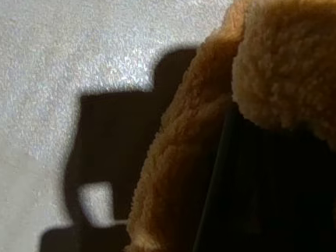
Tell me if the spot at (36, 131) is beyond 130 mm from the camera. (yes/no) Yes.
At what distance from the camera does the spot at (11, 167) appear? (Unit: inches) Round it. 7 in.
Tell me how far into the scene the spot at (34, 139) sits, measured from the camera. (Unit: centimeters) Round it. 17 cm.
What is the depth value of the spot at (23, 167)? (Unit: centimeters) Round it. 17 cm.
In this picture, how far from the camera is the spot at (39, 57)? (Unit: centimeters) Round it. 17 cm.
